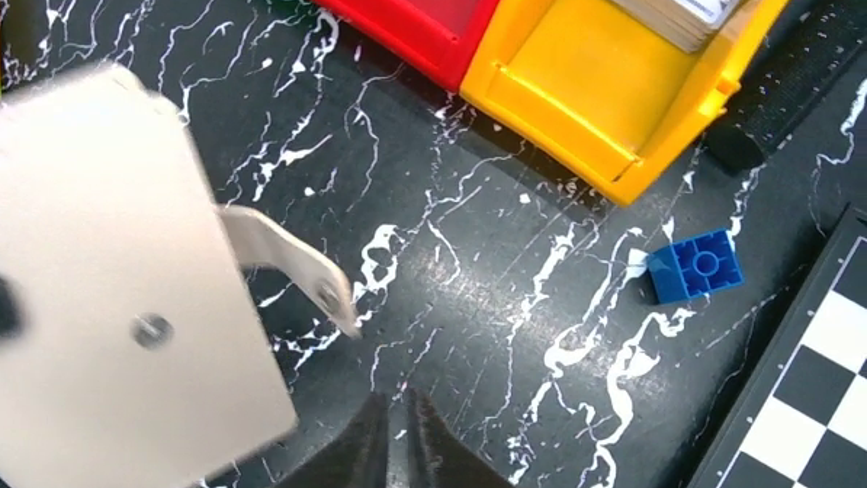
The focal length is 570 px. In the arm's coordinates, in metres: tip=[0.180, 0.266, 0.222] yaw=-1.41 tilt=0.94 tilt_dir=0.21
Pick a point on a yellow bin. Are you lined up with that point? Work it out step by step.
Yellow bin: pixel (568, 70)
Spot straight below the gripper: (422, 387)
Gap right in the image ≈ 0.092 m
Gap up in the image ≈ 0.198 m
Image right, in the arm's axes = (cos(yaw), sin(yaw)) = (cos(-1.41), sin(-1.41)) = (0.160, -0.987)
Image up, in the arm's axes = (-sin(yaw), cos(yaw)) = (0.987, 0.160)
Move = gap right × image right + gap up × image up = 0.092 × (0.160, -0.987) + 0.198 × (0.987, 0.160) = (0.210, -0.059) m
New position = tip + move = (0.180, 0.266) + (0.210, -0.059) = (0.390, 0.207) m
Distance to move = √(0.210² + (-0.059)²) = 0.218 m
Lined up (within 0.02 m)? 0.218 ≥ 0.02, so no
